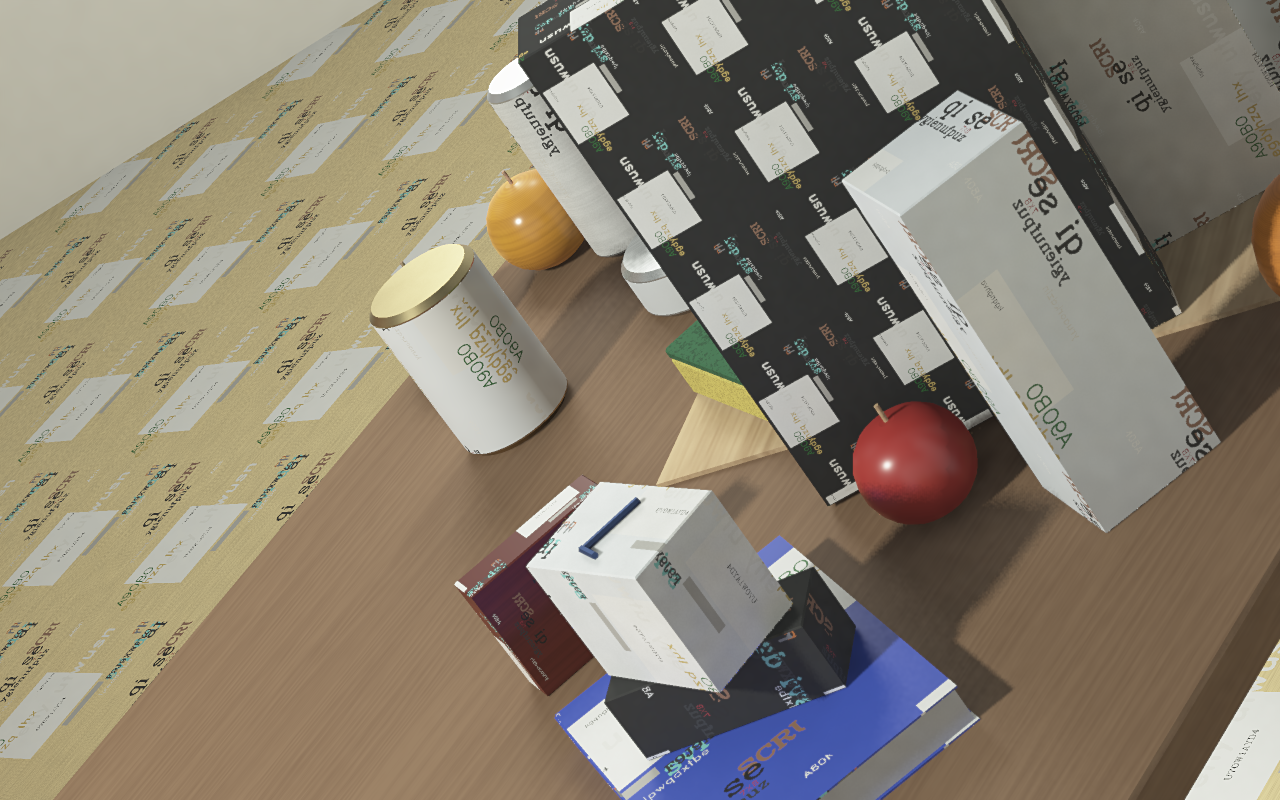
- Depth to the can at (468, 349), please. Reply in plain English.
- The camera is separated from the can at (468, 349) by 1.87 m.
- Which one's further back, point (373, 289) or the box at (662, 586)? Reply in plain English.
- For point (373, 289) versus the box at (662, 586), the deeper object is point (373, 289).
- which one is more distant point (770, 739) or point (443, 521)
Reply in plain English.
- Between point (770, 739) and point (443, 521), the one lying at greater depth is point (443, 521).
- dist the hex key at (607, 529) to the box at (662, 586)? Reply in plain English.
- Going straight from the hex key at (607, 529) to the box at (662, 586) covers 0.05 m.
